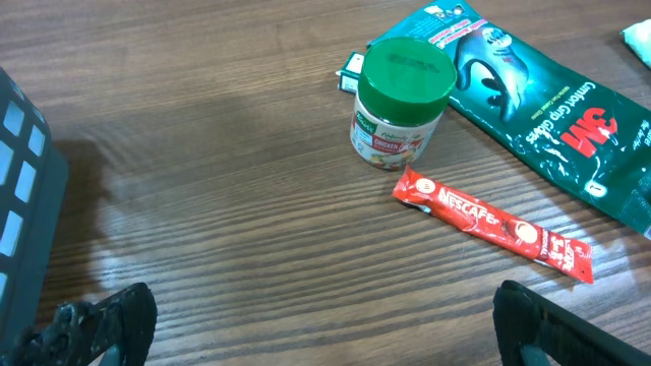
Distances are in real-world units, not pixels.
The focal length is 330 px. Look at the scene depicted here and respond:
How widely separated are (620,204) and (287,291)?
271 millimetres

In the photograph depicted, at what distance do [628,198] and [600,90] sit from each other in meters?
0.12

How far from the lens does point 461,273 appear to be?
0.24m

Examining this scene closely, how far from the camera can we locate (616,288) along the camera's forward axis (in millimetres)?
239

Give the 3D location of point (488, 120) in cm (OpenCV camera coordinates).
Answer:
(14.7, -5.8, 29.9)

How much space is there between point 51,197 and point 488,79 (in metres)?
0.39

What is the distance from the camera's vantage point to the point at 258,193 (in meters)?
0.27

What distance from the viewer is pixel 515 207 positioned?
0.880 ft

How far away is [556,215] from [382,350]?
17.9 centimetres

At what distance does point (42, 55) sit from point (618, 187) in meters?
0.56

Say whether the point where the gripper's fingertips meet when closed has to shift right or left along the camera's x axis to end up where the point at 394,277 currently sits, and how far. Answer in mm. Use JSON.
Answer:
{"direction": "right", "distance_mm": 49}

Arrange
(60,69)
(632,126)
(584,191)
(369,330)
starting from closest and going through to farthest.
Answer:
(369,330) → (584,191) → (632,126) → (60,69)

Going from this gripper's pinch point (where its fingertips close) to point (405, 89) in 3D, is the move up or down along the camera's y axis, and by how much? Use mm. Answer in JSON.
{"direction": "up", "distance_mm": 96}

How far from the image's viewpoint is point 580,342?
0.209 ft

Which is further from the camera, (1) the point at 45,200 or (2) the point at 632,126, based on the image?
(2) the point at 632,126

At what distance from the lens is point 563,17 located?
1.300ft

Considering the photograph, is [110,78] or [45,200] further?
[110,78]

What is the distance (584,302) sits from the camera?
0.766 feet

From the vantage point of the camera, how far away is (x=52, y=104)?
1.015 feet

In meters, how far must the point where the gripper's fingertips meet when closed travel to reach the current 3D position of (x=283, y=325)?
0.14

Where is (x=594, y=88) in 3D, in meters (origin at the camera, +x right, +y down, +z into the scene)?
(0.259, -0.092, 0.316)

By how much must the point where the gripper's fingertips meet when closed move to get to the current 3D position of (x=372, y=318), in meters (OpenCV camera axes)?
(0.032, 0.058, 0.130)

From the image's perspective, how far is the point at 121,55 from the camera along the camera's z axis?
0.34 meters

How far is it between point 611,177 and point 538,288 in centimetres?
12.3

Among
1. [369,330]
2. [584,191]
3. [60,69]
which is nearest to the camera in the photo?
[369,330]

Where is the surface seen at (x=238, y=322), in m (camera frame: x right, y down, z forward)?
(-0.060, 0.093, 0.221)

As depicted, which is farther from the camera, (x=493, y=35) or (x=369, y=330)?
(x=493, y=35)
